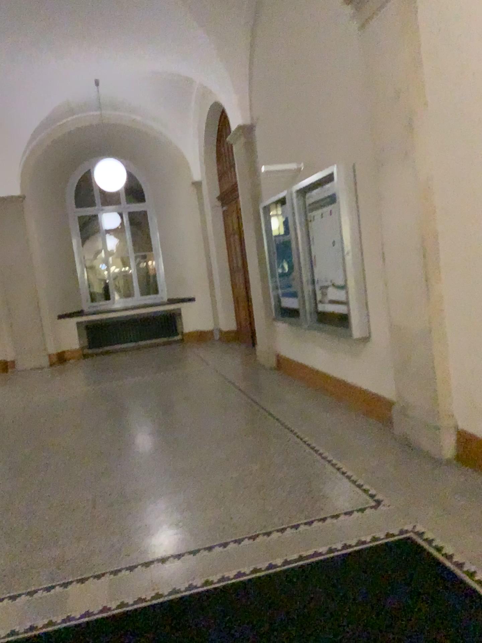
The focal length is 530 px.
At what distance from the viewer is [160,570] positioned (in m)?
2.69

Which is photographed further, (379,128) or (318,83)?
(318,83)

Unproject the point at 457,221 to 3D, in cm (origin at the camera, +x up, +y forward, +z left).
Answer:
(57, 327, -133)

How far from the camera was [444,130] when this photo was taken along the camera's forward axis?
3242mm

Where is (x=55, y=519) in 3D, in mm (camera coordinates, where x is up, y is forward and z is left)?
(-1318, 3430, 1185)

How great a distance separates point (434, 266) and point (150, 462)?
2.62 metres

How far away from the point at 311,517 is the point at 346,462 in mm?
847

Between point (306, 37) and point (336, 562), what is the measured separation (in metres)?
4.47

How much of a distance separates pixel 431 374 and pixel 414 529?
1.18 m

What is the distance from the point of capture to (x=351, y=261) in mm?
4695

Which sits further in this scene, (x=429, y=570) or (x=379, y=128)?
(x=379, y=128)

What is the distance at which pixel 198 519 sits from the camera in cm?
319

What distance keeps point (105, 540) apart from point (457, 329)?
8.21 feet

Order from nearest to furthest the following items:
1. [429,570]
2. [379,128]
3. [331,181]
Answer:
[429,570] → [379,128] → [331,181]

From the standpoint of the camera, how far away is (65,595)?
257 centimetres

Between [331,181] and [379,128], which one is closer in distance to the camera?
[379,128]

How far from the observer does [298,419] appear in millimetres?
4984

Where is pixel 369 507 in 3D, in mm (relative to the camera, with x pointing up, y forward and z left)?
(-1116, 3094, -748)

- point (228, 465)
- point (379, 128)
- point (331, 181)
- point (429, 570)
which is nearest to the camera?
point (429, 570)

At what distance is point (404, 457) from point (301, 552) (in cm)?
139

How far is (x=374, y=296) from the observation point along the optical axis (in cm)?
447

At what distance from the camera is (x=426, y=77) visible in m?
3.34

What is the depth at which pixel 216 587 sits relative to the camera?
8.14ft
